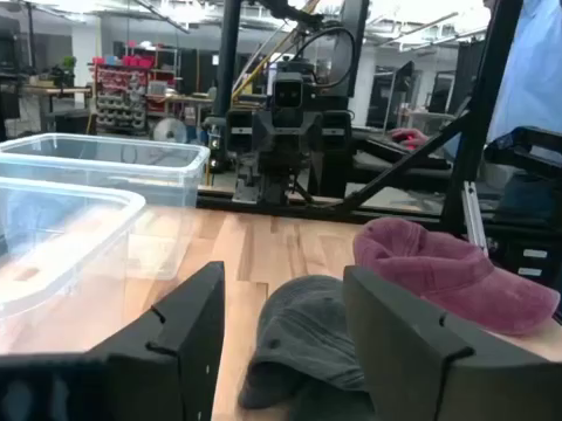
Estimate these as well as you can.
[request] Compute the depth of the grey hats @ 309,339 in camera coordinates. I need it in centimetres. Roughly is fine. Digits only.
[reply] 32
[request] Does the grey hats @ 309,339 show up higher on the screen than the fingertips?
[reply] no
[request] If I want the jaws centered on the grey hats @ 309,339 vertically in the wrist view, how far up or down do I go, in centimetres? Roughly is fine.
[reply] down: 15
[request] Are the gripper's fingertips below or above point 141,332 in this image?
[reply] above
